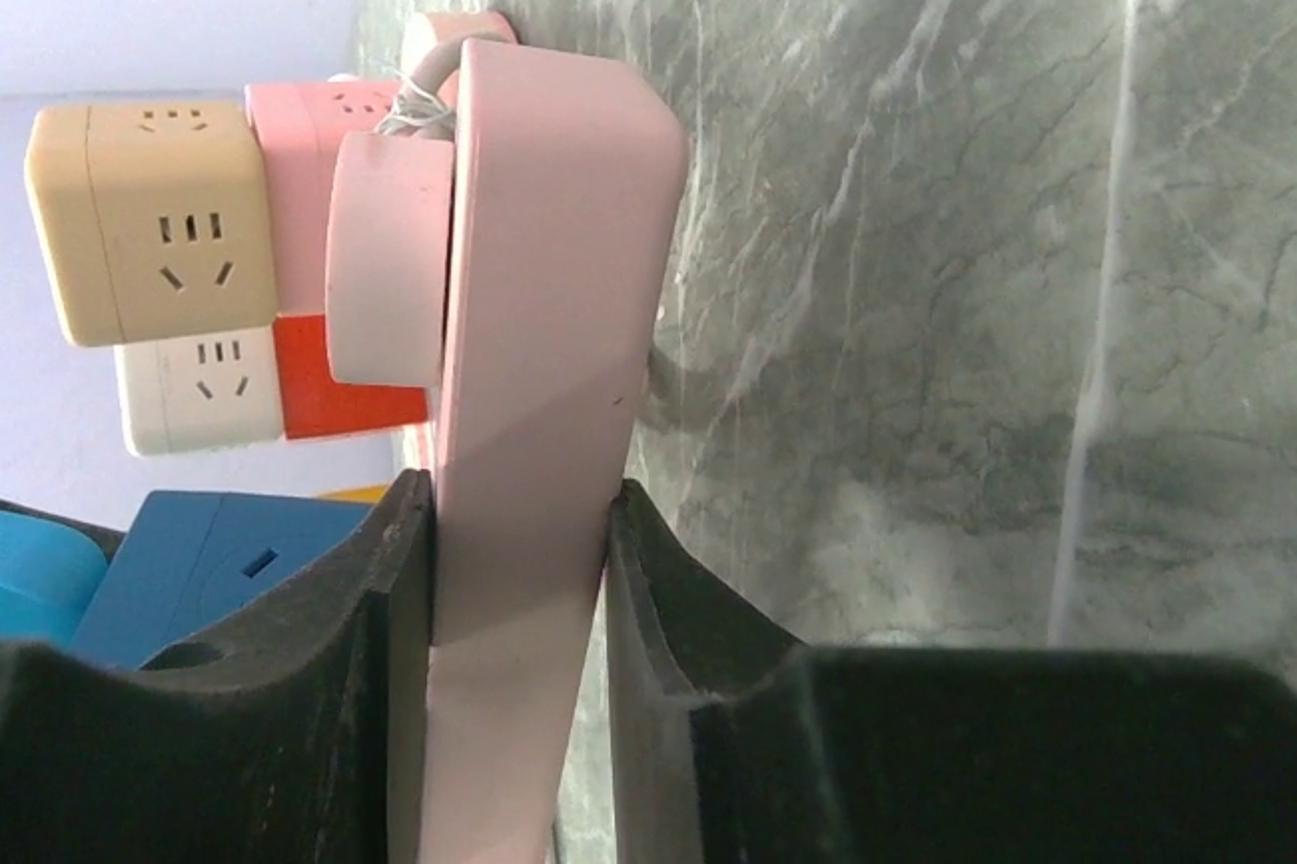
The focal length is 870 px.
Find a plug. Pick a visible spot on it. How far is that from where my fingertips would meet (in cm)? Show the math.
Where the fingertips would meet: at (533, 490), depth ≈ 14.9 cm
Plug: at (148, 200), depth ≈ 22.4 cm
Forward = object depth − fingertip depth = 22.4 − 14.9 = 7.5 cm
Right of the fingertips ≈ -10.3 cm
Down from the fingertips ≈ -6.6 cm
Distance = √(forward² + right² + down²) = √(7.5² + (-10.3)² + (-6.6)²) = 14.3 cm
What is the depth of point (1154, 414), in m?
0.095
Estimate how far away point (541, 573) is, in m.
0.131
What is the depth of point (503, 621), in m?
0.135
